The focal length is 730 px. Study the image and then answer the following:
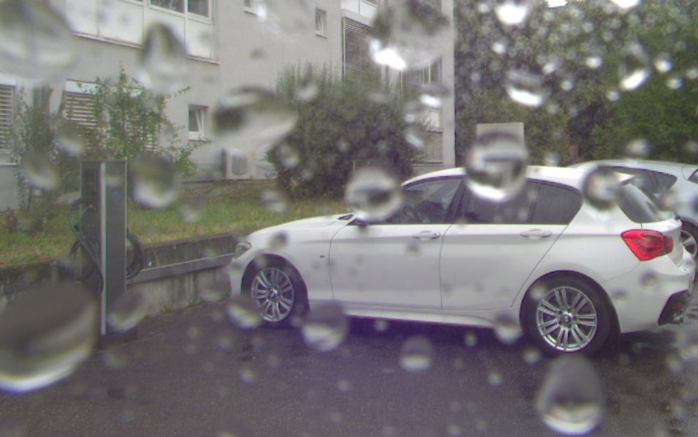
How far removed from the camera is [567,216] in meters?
5.45

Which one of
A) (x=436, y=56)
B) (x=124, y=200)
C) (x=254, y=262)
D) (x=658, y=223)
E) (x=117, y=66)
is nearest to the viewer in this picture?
(x=658, y=223)

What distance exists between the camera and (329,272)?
6.43 m

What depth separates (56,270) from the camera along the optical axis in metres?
6.37

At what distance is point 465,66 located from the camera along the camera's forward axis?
38.4 meters

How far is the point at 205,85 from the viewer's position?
1647 centimetres

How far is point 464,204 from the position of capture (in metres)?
5.88

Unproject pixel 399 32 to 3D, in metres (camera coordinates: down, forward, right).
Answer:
(-6.49, 25.96, 1.87)

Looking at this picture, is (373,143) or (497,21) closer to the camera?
(373,143)

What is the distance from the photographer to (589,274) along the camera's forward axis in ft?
17.3

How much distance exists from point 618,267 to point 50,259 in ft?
14.9

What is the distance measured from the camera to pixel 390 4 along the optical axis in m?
25.0

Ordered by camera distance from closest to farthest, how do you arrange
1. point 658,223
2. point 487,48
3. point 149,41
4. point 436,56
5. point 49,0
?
1. point 658,223
2. point 49,0
3. point 149,41
4. point 436,56
5. point 487,48

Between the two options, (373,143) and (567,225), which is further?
(373,143)

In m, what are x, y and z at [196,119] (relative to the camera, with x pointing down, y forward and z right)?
(-2.18, 16.86, -3.41)

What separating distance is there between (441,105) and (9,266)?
25.3 m

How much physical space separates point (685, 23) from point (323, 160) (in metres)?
17.6

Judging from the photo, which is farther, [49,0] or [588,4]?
[588,4]

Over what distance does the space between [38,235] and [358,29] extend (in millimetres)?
16742

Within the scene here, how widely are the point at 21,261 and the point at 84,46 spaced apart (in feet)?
27.2

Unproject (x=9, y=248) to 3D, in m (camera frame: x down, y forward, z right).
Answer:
(0.24, 7.01, -3.02)

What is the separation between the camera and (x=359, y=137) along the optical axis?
13.1 m

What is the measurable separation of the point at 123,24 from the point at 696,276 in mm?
12170
